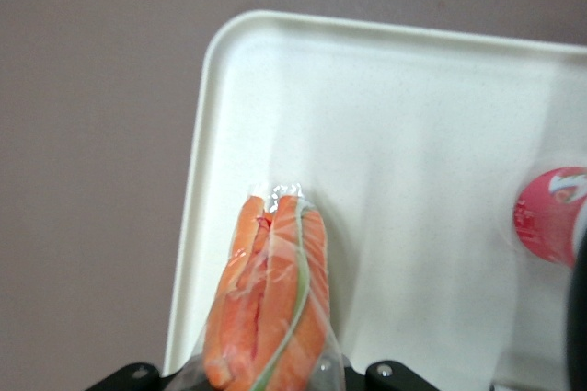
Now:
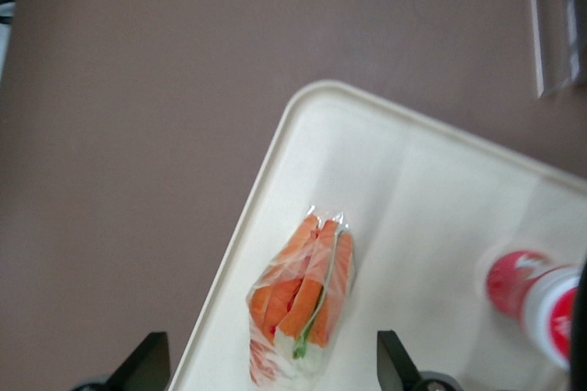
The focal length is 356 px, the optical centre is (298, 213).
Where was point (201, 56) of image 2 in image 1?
[95, 29]
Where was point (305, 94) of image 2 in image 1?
[223, 37]
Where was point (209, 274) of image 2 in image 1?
[171, 289]
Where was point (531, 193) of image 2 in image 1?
[549, 89]
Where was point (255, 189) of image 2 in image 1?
[195, 174]
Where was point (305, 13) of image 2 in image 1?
out of view
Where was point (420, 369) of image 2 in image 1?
[451, 352]
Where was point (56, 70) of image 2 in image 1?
out of view
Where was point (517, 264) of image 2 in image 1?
[551, 188]
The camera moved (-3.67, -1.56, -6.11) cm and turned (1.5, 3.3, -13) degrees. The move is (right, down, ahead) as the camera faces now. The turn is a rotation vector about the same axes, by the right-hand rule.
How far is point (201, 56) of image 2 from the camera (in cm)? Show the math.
Match in image 1: (95, 29)
Lens distortion: small
With the camera's turn undone = (95, 29) rotated by (-1.5, -3.3, 13) degrees = (117, -9)
Disparity in x = 117 - 201 = -84 px
Pixels from centre = 117 - 298 = -181 px
Depth = (focal length · move right - pixels from centre · move ahead) / disparity = (356 · (-3.67) - (-181) · (-6.11)) / (-84) = (-1306.52 - 1105.91) / (-84) = -2412.43 / (-84) = 28.7 cm
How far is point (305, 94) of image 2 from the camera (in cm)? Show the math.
Match in image 1: (223, 37)
Lens distortion: small
With the camera's turn undone = (223, 37) rotated by (-1.5, -3.3, 13) degrees = (243, 32)
Disparity in x = 243 - 305 = -62 px
Pixels from centre = 243 - 298 = -55 px
Depth = (focal length · move right - pixels from centre · move ahead) / disparity = (356 · (-3.67) - (-55) · (-6.11)) / (-62) = (-1306.52 - 336.05) / (-62) = -1642.57 / (-62) = 26.5 cm
